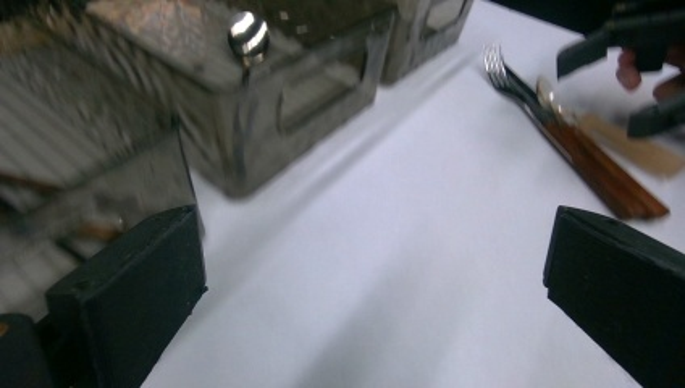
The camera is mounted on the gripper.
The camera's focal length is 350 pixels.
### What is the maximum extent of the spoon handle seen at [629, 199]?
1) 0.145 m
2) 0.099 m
2)

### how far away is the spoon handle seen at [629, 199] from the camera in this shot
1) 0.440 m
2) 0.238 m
2)

